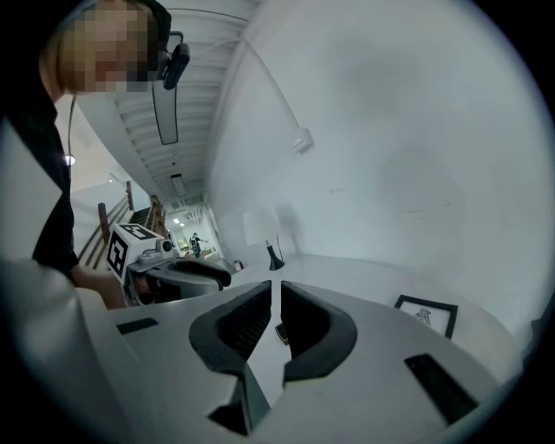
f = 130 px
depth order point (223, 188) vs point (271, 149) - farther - Point (223, 188)
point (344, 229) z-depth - 52.8 cm
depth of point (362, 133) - 34.8 cm
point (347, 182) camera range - 45.7 cm
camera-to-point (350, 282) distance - 39.5 cm
